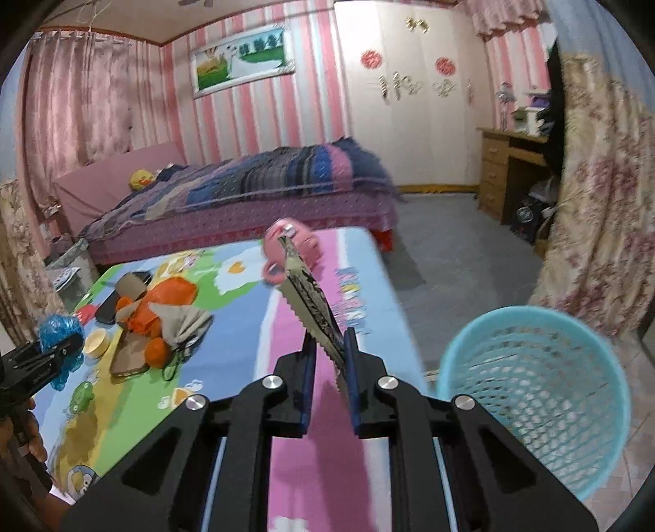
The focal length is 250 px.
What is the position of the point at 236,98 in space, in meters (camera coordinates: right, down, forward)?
(-1.125, -2.068, 2.413)

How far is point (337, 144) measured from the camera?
215.6cm

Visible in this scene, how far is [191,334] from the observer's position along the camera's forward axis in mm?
280

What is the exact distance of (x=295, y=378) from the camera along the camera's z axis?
82mm

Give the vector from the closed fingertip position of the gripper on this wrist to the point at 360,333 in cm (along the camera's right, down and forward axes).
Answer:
(3.5, 3.7, 14.6)

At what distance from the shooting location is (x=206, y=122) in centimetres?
253.9

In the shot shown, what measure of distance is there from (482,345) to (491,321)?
3.3 centimetres

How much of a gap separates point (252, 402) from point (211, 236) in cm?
127.4

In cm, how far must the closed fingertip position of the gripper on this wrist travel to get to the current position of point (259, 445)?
8.3

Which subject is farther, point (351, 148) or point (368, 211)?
point (351, 148)

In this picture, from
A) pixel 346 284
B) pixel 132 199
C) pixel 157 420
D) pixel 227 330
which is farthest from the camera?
pixel 132 199

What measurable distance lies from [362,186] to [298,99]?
221.4 cm

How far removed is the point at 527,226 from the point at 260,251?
1768 millimetres

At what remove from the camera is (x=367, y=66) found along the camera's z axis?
1779 millimetres

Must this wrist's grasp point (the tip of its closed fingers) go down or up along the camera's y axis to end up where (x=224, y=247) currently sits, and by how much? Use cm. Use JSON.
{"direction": "up", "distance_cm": 8.0}

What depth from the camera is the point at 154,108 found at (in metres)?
2.15

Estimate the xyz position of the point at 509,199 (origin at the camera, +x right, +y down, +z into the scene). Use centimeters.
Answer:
(137.9, -52.8, 150.2)

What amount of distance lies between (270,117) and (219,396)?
3.10 m

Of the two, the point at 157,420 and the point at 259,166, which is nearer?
the point at 157,420

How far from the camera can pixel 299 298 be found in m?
0.10

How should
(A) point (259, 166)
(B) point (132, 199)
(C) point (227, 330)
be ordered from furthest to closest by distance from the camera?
1. (B) point (132, 199)
2. (A) point (259, 166)
3. (C) point (227, 330)

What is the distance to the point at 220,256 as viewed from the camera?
1.538 ft

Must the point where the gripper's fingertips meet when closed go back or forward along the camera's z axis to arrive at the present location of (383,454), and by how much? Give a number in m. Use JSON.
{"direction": "forward", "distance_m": 0.027}

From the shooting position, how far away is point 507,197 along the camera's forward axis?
1.50m

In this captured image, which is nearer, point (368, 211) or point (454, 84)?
point (368, 211)

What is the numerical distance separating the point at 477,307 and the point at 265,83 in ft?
10.08

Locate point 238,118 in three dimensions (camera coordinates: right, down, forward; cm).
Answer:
(-110.1, -183.7, 255.2)
